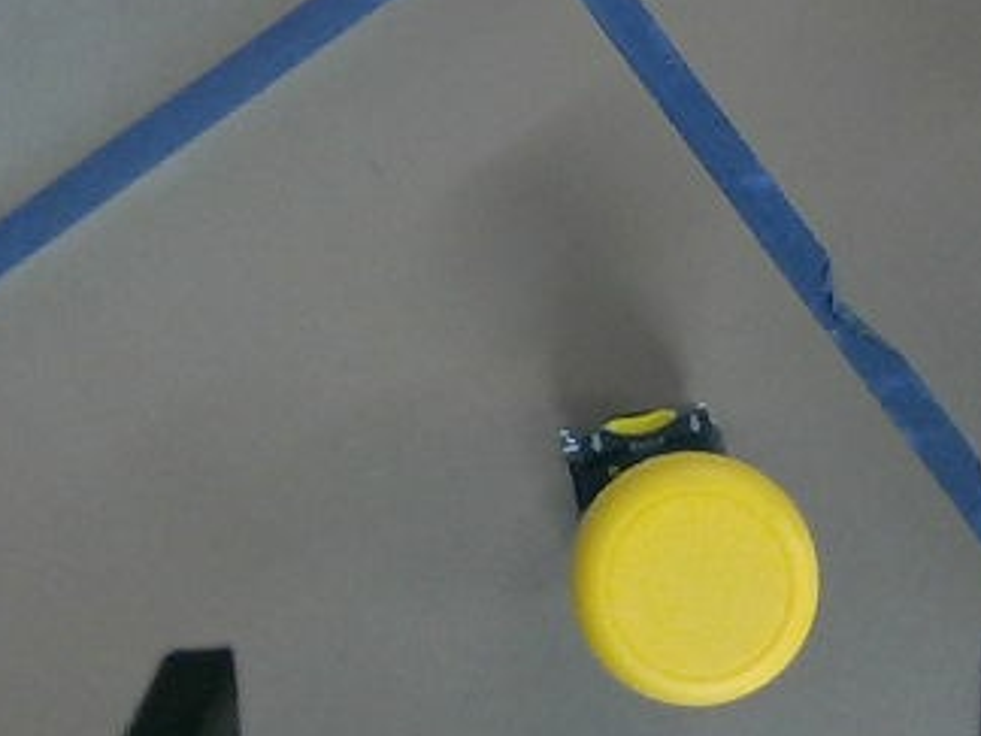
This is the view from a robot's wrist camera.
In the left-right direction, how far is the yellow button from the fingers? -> Right by 2.4 centimeters
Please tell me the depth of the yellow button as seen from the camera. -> 25.7 centimeters
